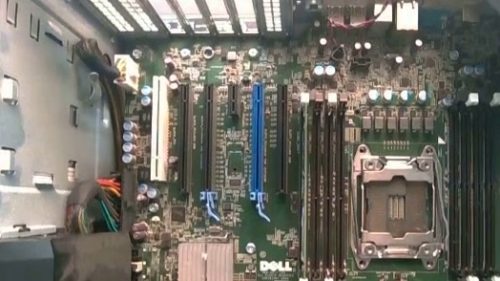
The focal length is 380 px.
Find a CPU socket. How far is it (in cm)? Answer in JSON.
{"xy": [396, 222], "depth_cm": 31.2}
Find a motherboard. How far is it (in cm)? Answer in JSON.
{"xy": [320, 188], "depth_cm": 31.5}
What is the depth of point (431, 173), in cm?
30.9
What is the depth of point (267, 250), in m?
0.316
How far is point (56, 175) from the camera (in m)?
0.243
